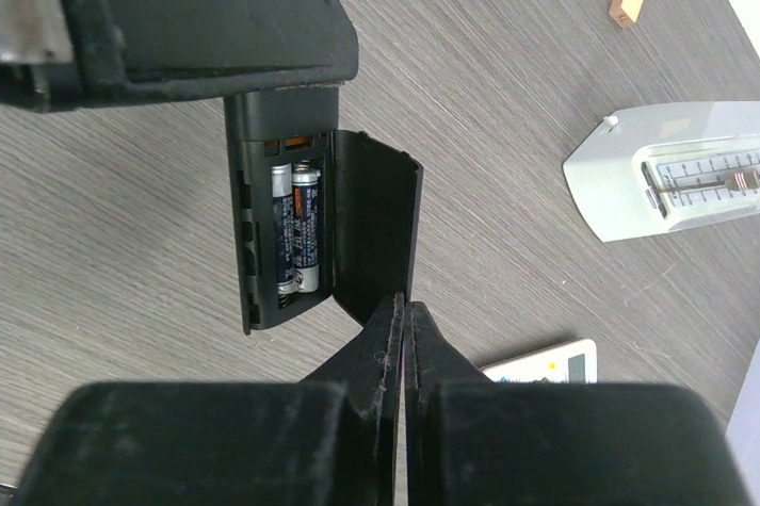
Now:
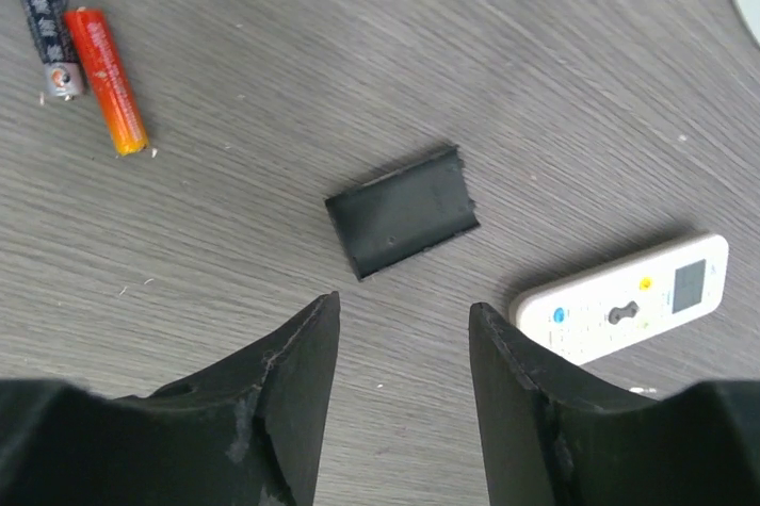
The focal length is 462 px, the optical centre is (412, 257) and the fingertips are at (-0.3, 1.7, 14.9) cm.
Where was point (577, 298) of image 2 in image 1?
[513, 371]
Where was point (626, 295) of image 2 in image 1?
[541, 373]
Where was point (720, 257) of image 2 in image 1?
[592, 352]
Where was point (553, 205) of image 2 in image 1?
[495, 315]
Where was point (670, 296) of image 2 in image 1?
[567, 376]
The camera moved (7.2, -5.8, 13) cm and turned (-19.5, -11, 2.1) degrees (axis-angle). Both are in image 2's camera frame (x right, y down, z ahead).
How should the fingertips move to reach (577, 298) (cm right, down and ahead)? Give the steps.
Same point in image 1: (513, 371)
Lens distortion: small
Corrected for the turn = (513, 371) rotated by (19.5, 11, -2.1) degrees = (610, 207)
Disparity in y = 207 - 298 = -91 px
Pixels from centre = 207 - 257 = -50 px
Depth = (focal length * move down - pixels from centre * move ahead) / disparity = (462 * (-5.8) - (-50) * 13) / (-91) = (-2679.6 - (-650)) / (-91) = -2029.6 / (-91) = 22.3 cm
Right of the camera = (x - centre x) * depth / focal length = (577 - 412) * 22.3 / 462 = 8.0 cm
Down from the camera = (y - centre y) * depth / focal length = (298 - 257) * 22.3 / 462 = 2.0 cm
From the fingertips = (right, down, depth) - fingertips = (8.0, 2.0, 22.3) - (-0.3, 1.7, 14.9) = (8.3, 0.3, 7.4) cm
Between the fingers? no
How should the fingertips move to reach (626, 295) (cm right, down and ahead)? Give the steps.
Same point in image 1: (541, 373)
Lens distortion: small
Corrected for the turn = (541, 373) rotated by (19.5, 11, -2.1) degrees = (641, 209)
Disparity in y = 209 - 295 = -86 px
Pixels from centre = 209 - 257 = -48 px
Depth = (focal length * move down - pixels from centre * move ahead) / disparity = (462 * (-5.8) - (-48) * 13) / (-86) = (-2679.6 - (-624)) / (-86) = -2055.6 / (-86) = 23.9 cm
Right of the camera = (x - centre x) * depth / focal length = (626 - 412) * 23.9 / 462 = 11.1 cm
Down from the camera = (y - centre y) * depth / focal length = (295 - 257) * 23.9 / 462 = 2.0 cm
From the fingertips = (right, down, depth) - fingertips = (11.1, 2.0, 23.9) - (-0.3, 1.7, 14.9) = (11.4, 0.3, 9.0) cm
Between the fingers? no
